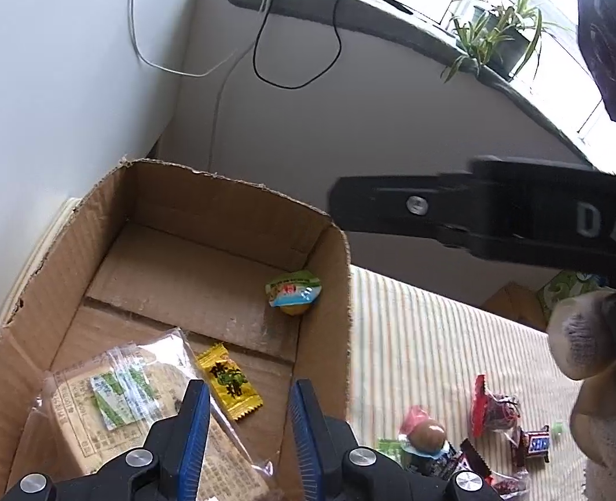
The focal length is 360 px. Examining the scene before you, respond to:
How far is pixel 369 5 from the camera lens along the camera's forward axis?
46.8cm

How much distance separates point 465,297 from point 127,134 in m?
0.956

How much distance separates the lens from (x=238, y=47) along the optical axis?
20.23 inches

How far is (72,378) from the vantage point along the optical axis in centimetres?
14.1

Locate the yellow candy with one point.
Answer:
(228,381)

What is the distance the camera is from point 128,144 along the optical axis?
40.8cm

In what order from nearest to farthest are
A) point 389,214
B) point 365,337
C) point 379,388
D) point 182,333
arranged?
1. point 389,214
2. point 182,333
3. point 379,388
4. point 365,337

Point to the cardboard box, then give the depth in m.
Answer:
(43,295), 0.152 m

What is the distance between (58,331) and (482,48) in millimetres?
656

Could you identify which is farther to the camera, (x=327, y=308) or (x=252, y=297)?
(x=252, y=297)

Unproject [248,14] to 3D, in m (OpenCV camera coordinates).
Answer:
(-0.075, -0.381, 0.473)

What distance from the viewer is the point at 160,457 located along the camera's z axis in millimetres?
69

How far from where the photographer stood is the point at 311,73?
0.550 metres

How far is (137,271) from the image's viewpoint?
0.759 ft

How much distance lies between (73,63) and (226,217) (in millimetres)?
178

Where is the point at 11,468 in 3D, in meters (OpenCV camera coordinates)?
(-0.158, 0.115, 0.114)

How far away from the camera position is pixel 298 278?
0.256 m

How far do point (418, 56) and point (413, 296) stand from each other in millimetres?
427

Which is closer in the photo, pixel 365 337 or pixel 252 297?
pixel 252 297
